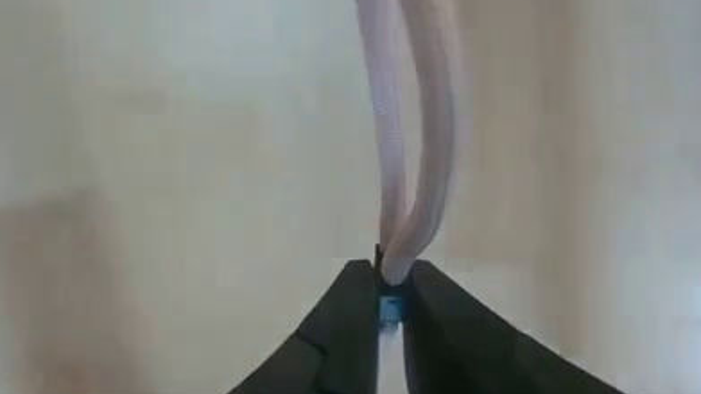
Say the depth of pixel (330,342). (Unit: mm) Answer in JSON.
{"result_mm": 72}
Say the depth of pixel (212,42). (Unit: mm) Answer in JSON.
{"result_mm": 197}
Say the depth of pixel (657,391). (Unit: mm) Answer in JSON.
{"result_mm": 341}
